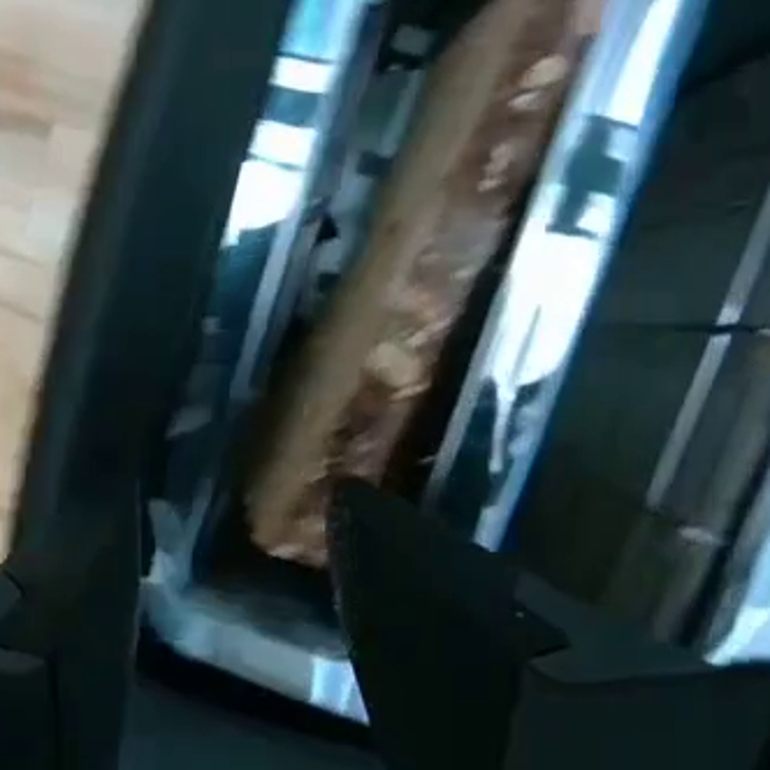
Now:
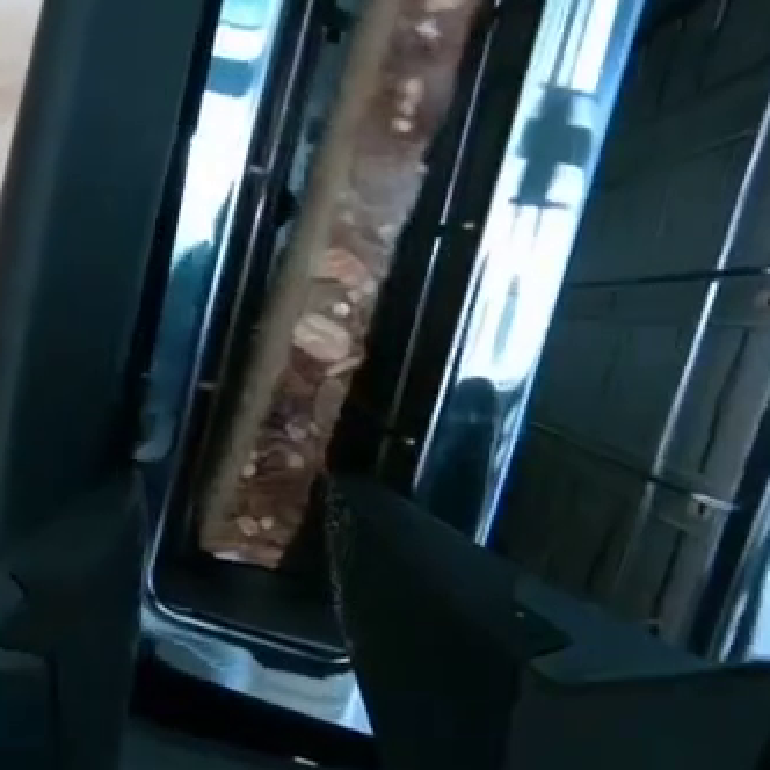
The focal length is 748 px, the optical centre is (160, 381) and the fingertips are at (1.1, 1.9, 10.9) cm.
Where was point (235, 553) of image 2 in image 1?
[289, 552]
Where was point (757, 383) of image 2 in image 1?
[746, 434]
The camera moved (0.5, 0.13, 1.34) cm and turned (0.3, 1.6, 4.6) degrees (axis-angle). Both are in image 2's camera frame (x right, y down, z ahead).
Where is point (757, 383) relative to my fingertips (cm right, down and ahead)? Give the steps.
Same point in image 1: (746, 434)
Lens distortion: small
Corrected for the turn = (746, 434) rotated by (-0.3, -1.6, -4.6) degrees = (716, 391)
Disparity in x = 716 - 757 = -41 px
Pixels from centre = 716 - 160 = 556 px
Depth = (focal length * move right - pixels from centre * move ahead) / disparity = (748 * 0.5 - 556 * 1.34) / (-41) = (374 - 745.04) / (-41) = -371.04 / (-41) = 9.0 cm
Right of the camera = (x - centre x) * depth / focal length = (757 - 160) * 9.0 / 748 = 7.2 cm
Down from the camera = (y - centre y) * depth / focal length = (383 - 381) * 9.0 / 748 = 0.0 cm
From the fingertips = (right, down, depth) - fingertips = (7.2, 0.0, 9.0) - (1.1, 1.9, 10.9) = (6.1, -1.9, -1.9) cm
Would the fingertips close on that exact spot? no
